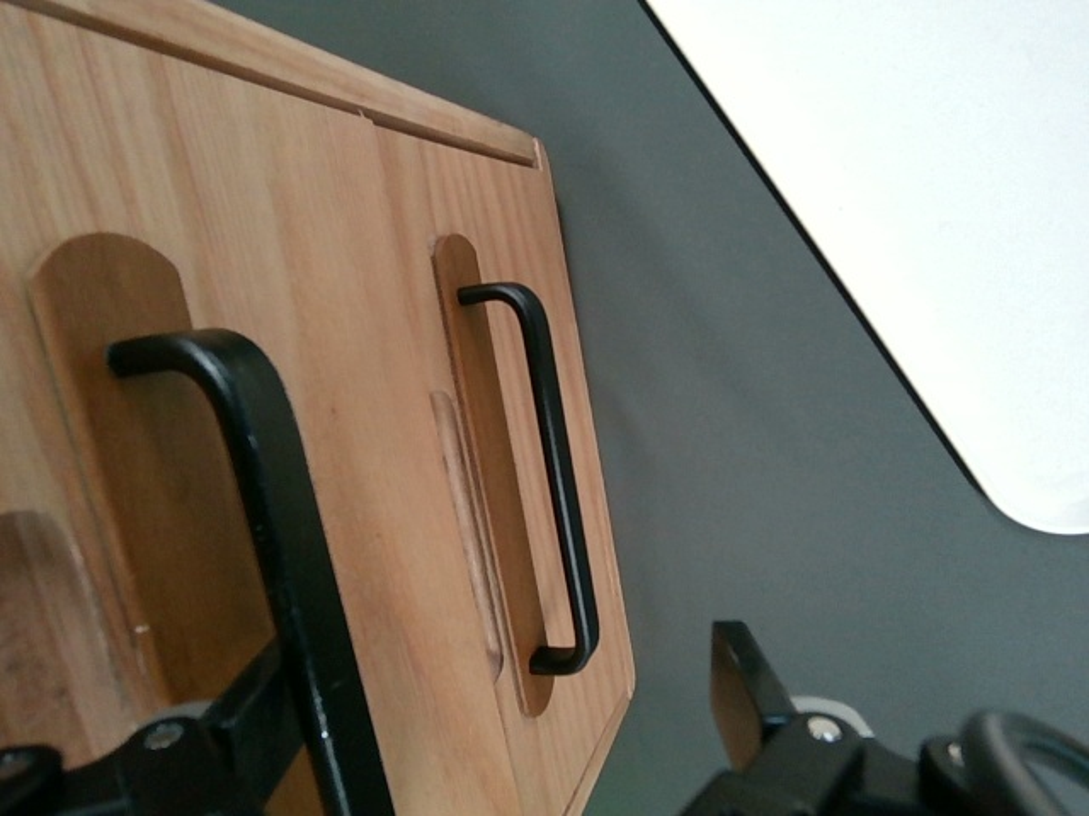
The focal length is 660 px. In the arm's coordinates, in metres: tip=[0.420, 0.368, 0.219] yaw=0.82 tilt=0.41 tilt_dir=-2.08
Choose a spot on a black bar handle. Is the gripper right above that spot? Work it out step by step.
Black bar handle: at (222, 361)
Going straight down, the gripper lands at: (701, 413)
Offset right in the picture ~ -0.038 m
Offset up in the picture ~ 0.069 m
Picture right, in the arm's axes = (cos(yaw), sin(yaw)) = (cos(0.82), sin(0.82)) = (0.682, 0.731)
Picture up, in the arm's axes = (-sin(yaw), cos(yaw)) = (-0.731, 0.682)
Move = offset right * picture right + offset up * picture up = -0.038 * (0.682, 0.731) + 0.069 * (-0.731, 0.682) = (-0.076, 0.019) m
New position = tip + move = (0.420, 0.368) + (-0.076, 0.019) = (0.344, 0.387) m
Length of the move = sqrt((-0.076)**2 + 0.019**2) = 0.078 m
Lined up (within 0.02 m)? 0.078 >= 0.02, so no
